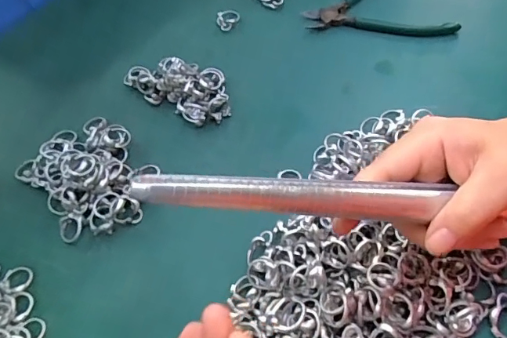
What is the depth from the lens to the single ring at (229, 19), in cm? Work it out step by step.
Edges: (216, 20), (240, 20)
Actual size across the line of sight ~ 2.6 cm
Size in the image = 240 - 216 = 24 px
Focal length ~ 440 px
Depth = focal length * actual size / size in the image = 440 * 2.6 / 24 = 47.7 cm
